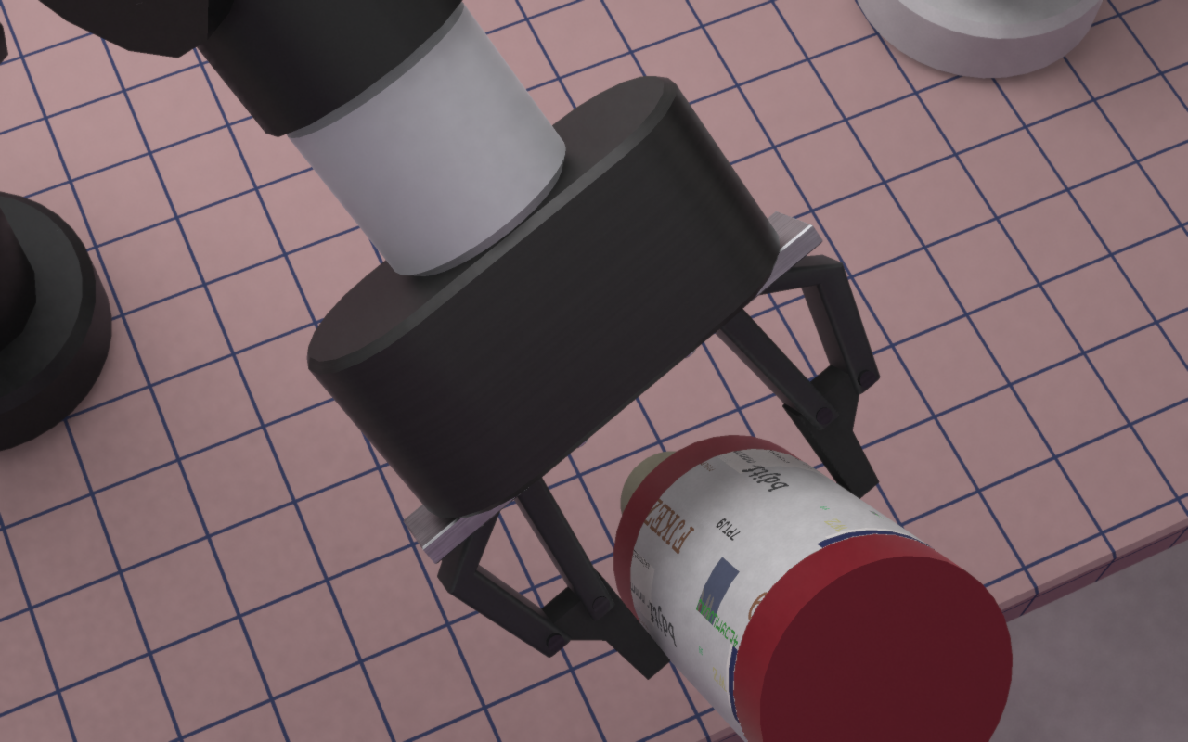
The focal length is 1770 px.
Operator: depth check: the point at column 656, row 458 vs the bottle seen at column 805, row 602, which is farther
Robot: point at column 656, row 458
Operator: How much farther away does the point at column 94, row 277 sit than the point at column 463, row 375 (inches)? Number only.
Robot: 9.9
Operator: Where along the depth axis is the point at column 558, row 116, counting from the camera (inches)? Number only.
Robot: 28.8
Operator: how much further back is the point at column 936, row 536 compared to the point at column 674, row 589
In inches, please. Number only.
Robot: 8.0
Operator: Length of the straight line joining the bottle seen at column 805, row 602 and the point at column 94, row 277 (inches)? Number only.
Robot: 14.2
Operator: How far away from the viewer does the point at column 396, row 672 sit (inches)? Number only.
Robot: 24.7
